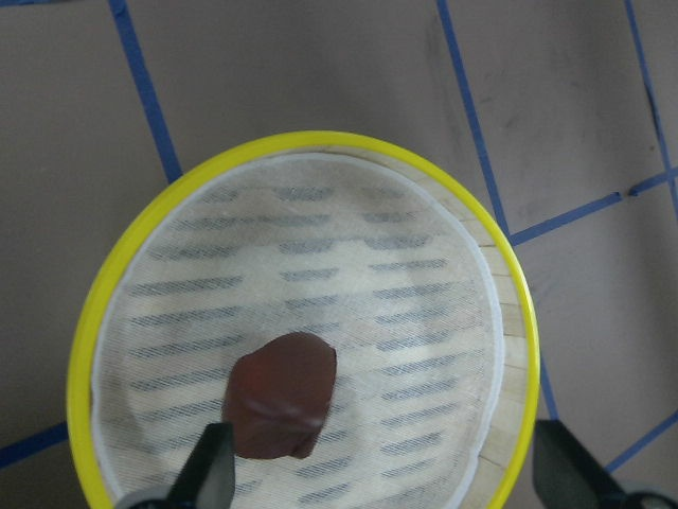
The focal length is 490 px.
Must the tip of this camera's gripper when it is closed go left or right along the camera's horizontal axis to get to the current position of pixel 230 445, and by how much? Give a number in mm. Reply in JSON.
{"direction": "left", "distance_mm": 45}

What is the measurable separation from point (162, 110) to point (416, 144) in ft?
0.605

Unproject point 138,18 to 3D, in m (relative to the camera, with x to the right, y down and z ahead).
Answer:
(-0.124, -0.142, 0.295)

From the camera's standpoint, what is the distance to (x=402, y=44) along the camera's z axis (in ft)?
1.227

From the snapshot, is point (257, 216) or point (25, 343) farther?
point (25, 343)

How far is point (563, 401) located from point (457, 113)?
0.883 ft

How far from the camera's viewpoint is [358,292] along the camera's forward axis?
25.7cm

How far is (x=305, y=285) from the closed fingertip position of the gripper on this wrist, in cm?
10.0

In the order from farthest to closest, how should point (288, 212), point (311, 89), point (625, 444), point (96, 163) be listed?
point (625, 444)
point (311, 89)
point (96, 163)
point (288, 212)

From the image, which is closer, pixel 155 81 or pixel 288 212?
pixel 288 212

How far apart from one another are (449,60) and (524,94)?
0.082 meters

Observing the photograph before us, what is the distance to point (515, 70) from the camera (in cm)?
42.2

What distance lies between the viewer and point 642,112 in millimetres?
494

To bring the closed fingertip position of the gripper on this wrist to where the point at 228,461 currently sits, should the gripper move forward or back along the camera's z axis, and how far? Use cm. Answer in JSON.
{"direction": "back", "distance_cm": 2.0}

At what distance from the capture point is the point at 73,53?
280 mm

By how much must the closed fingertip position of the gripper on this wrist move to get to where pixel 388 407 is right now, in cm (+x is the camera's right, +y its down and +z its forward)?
(1.2, 2.4, 10.2)

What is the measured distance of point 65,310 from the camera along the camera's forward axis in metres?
0.276

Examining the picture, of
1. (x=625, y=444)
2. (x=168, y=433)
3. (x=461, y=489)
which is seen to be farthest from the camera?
(x=625, y=444)

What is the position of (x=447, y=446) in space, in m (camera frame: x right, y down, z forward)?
(0.059, 0.109, 0.276)

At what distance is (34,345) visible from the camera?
0.269 m

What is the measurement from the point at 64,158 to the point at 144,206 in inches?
1.95

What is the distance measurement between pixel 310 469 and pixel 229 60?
25.0 cm

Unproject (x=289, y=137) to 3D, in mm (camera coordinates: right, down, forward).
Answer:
(-23, -51, 214)

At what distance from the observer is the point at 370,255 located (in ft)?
0.852

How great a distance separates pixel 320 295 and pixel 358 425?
0.071 metres

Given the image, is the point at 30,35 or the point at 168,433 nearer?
the point at 168,433

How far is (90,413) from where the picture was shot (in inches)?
7.13
